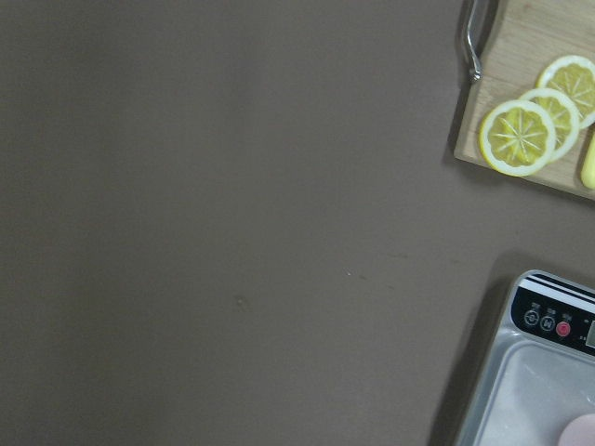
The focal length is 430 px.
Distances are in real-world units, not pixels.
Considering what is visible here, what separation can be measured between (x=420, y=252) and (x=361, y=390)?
126 mm

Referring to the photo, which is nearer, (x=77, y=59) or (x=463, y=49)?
(x=77, y=59)

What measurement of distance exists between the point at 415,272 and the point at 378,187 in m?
0.077

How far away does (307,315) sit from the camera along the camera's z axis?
1.157 feet

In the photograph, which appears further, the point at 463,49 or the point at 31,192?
the point at 463,49

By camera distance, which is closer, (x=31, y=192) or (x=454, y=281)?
(x=31, y=192)

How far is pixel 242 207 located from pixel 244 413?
0.553 ft

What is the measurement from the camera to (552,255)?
0.369m

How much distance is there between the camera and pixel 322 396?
1.175 feet

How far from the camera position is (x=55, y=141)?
327 millimetres

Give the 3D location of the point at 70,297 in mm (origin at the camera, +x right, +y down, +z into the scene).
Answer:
(-177, 56, 335)

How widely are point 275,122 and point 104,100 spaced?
5.14 inches

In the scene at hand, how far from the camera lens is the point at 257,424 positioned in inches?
13.95

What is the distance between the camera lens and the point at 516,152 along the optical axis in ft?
1.102

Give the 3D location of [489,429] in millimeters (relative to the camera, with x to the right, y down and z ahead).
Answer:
(147, 157, 332)

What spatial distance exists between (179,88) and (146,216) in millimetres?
102

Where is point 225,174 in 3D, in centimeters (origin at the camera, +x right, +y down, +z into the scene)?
(-5.7, -4.0, 34.0)

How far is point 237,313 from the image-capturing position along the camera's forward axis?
0.348 m

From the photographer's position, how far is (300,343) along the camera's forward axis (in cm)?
35.4

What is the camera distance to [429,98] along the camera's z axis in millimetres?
351

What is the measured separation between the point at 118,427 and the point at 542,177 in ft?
1.296
